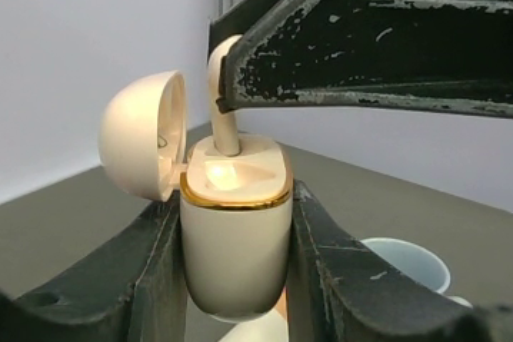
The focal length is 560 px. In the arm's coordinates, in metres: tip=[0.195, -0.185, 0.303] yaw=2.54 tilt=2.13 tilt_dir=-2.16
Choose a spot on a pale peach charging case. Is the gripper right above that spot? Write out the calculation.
Pale peach charging case: pixel (233, 182)
Going straight down, the gripper lands at: (236, 194)
Gap right in the image ≈ 0.000 m
Gap up in the image ≈ -0.024 m (measured parallel to the ground, though from here the point appears above the landing spot)
Image right, in the arm's axes = (cos(yaw), sin(yaw)) = (cos(2.54), sin(2.54)) = (-0.824, 0.566)
Image up, in the arm's axes = (-sin(yaw), cos(yaw)) = (-0.566, -0.824)
Move = gap right · image right + gap up · image up = 0.000 · (-0.824, 0.566) + (-0.024) · (-0.566, -0.824) = (0.014, 0.020) m
Goal = tip + move = (0.195, -0.185) + (0.014, 0.020) = (0.209, -0.165) m
Length of the move = √(0.014² + 0.020²) = 0.024 m
Lined up (within 0.02 m)? 0.024 ≥ 0.02, so no
